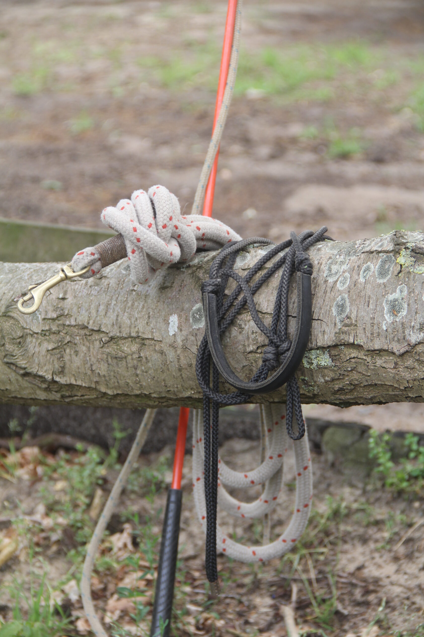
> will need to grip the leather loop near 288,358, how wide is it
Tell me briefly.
118 mm
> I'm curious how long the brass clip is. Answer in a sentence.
It's 94 mm long.
